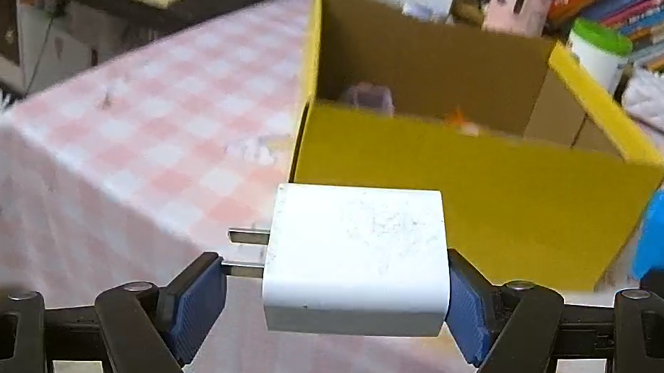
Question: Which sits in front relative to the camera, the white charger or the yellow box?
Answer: white charger

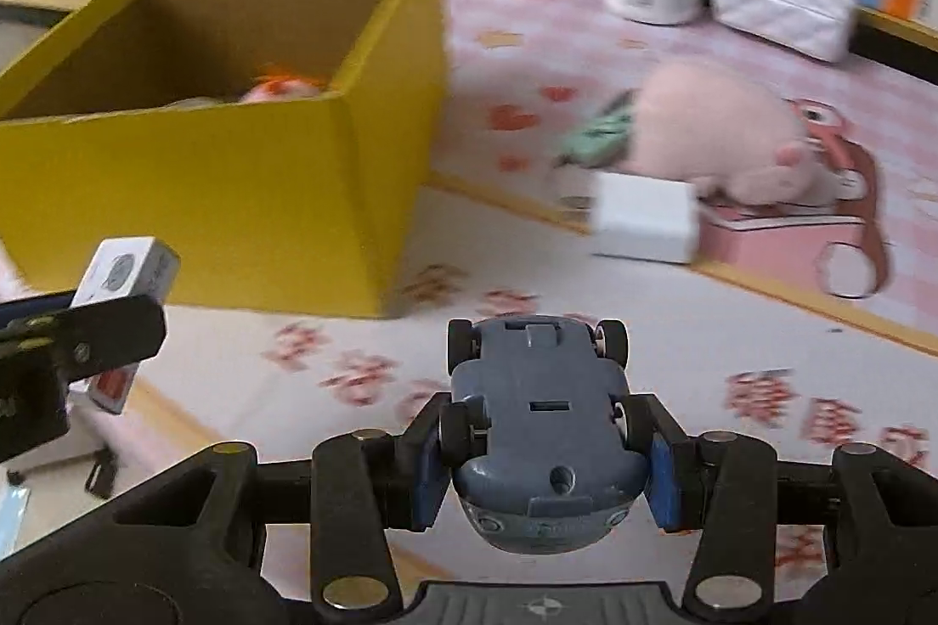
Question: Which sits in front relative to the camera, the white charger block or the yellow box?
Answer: yellow box

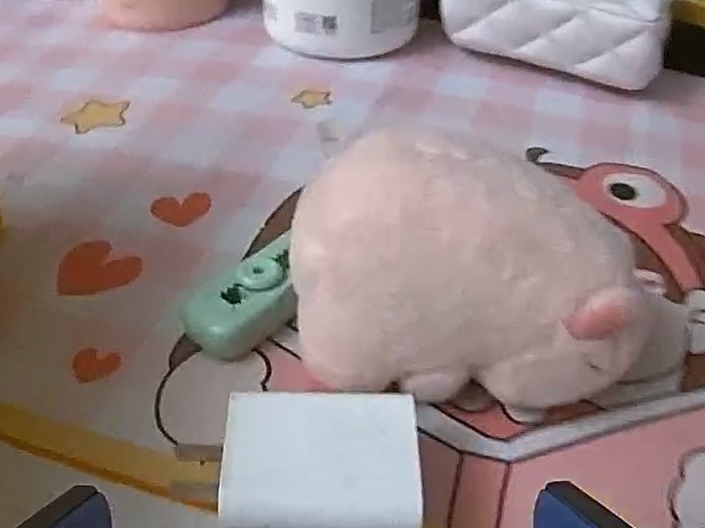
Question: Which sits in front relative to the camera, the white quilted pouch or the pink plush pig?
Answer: pink plush pig

